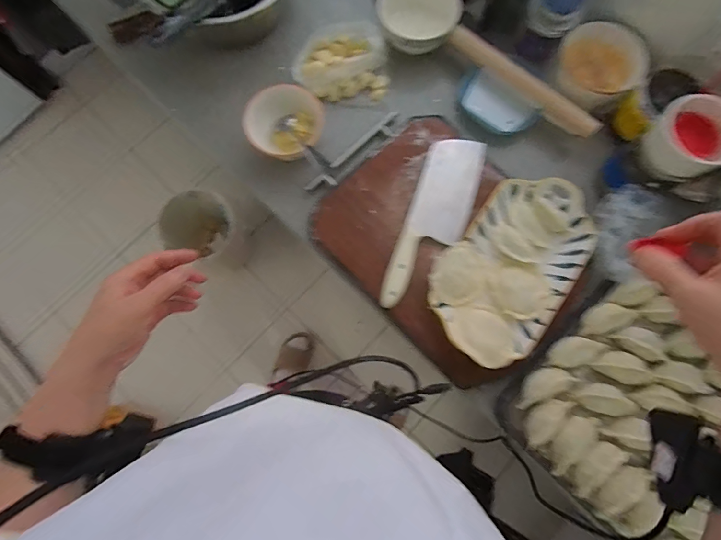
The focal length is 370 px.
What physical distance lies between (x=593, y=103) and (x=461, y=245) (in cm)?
32.1

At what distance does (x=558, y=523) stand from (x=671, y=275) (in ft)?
3.525

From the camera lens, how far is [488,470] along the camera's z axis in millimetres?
1200

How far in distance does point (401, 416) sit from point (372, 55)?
3.439 feet

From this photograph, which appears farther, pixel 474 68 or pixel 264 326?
pixel 264 326

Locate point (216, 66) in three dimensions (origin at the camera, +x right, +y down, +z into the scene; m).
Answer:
(-0.320, -0.455, 0.829)

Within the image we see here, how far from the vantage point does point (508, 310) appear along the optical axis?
1.750ft

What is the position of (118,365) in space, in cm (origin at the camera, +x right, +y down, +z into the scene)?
(-22.8, 9.1, 35.1)

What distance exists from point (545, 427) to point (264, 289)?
1.014 m

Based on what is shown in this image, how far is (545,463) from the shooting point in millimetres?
511

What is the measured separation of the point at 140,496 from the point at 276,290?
109.4 centimetres

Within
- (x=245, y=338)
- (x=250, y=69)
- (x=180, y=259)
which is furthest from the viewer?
(x=245, y=338)

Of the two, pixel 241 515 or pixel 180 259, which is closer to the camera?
pixel 241 515

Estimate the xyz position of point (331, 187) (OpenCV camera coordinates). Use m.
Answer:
(-0.047, -0.134, 0.603)

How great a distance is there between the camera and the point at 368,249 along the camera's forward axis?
0.585 meters

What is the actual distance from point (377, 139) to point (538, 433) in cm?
49.7

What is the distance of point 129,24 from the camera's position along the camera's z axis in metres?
0.684

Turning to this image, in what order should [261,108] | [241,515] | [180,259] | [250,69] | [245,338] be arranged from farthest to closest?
[245,338], [250,69], [261,108], [180,259], [241,515]

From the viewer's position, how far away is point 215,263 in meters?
1.229

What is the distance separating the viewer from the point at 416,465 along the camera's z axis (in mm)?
334

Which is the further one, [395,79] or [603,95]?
[395,79]

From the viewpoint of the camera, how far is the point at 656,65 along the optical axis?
1.893ft

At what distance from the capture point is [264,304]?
1.318 meters
